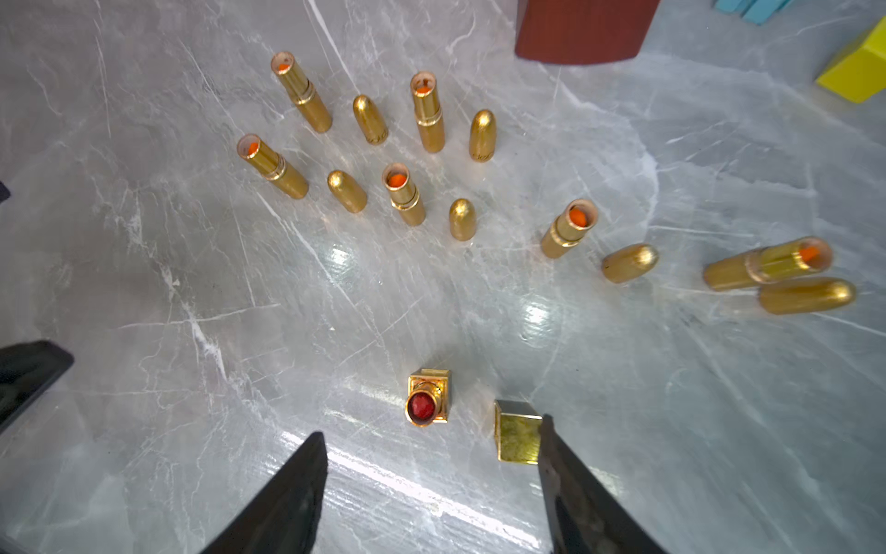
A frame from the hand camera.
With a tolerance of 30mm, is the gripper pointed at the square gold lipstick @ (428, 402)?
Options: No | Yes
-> No
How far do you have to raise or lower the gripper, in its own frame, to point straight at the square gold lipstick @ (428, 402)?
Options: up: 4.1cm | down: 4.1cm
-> down: 4.1cm
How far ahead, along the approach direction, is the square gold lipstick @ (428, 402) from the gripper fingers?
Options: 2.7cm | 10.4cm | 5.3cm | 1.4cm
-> 5.3cm
